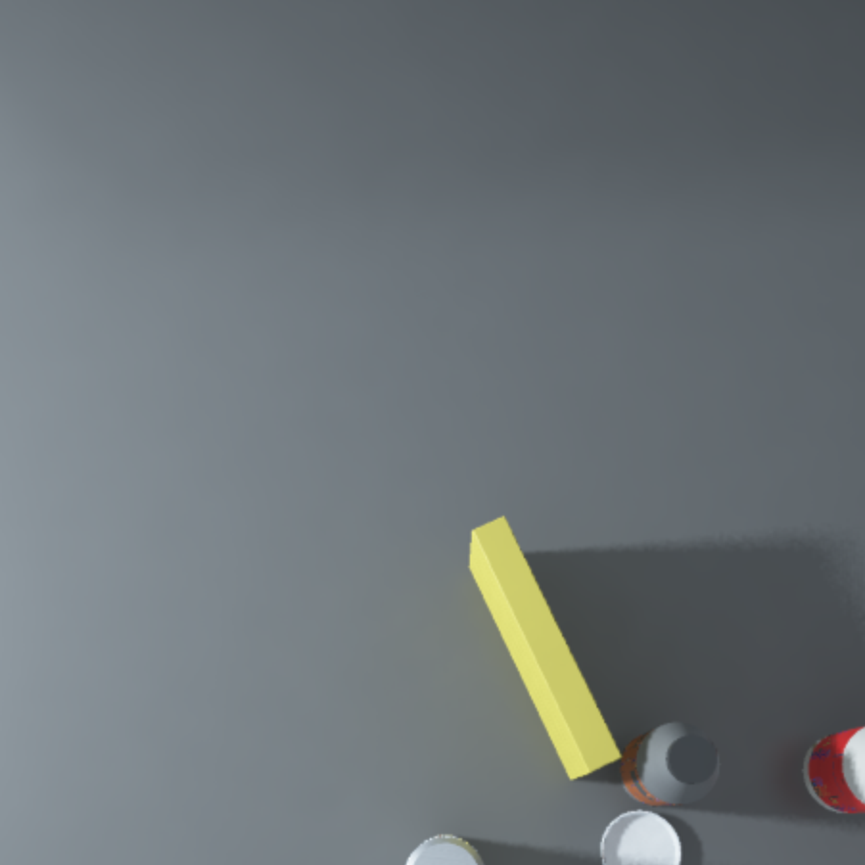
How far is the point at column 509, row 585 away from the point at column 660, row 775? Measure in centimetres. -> 16 centimeters
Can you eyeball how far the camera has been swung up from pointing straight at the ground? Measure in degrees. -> 17°
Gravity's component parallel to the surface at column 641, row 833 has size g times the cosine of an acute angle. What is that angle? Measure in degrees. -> 90°
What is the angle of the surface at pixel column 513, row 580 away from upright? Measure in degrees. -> 90°
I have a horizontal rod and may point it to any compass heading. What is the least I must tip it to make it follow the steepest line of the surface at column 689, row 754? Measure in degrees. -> 0°
